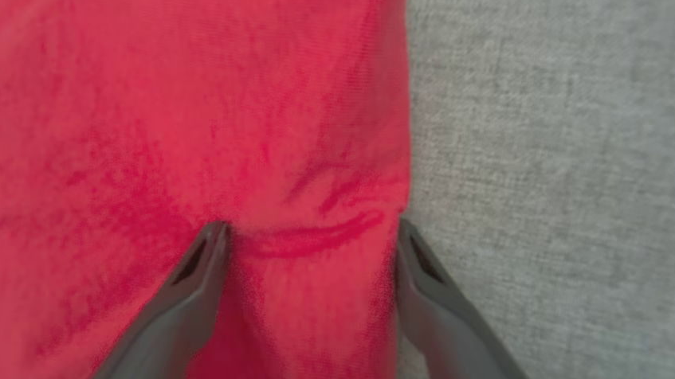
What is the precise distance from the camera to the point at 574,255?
91 mm

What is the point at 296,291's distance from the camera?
9.2 cm

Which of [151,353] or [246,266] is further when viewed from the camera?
[246,266]

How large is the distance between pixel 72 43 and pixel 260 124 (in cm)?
6.0

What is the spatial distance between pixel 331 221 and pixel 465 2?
0.062 metres

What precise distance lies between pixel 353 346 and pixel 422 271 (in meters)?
0.024

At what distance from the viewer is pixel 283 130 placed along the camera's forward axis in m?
0.093

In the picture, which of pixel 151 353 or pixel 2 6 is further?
pixel 2 6

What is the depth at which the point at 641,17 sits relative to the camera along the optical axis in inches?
3.70

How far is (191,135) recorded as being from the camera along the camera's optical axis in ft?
0.326

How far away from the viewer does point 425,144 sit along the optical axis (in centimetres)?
9.7

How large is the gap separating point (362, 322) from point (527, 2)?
0.276ft

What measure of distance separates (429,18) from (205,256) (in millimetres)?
79

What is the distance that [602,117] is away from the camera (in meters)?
0.093

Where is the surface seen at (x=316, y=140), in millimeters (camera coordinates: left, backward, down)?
(5, -91, -11)

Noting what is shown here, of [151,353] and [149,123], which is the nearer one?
[151,353]

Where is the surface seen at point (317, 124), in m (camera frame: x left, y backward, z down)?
(0.005, -0.090, -0.015)

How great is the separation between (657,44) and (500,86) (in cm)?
3.4

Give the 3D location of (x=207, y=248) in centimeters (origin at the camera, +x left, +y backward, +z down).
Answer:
(3.1, -9.0, 1.4)

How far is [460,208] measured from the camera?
0.095m

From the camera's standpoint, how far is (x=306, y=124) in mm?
91
